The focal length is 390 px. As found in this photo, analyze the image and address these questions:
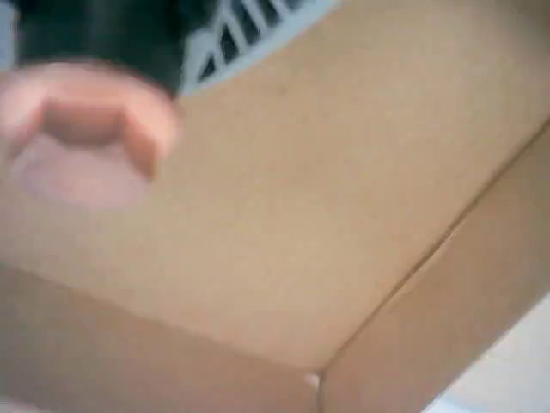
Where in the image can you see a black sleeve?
(104, 35)

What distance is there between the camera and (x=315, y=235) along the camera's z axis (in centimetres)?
21.2

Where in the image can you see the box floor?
(284,233)
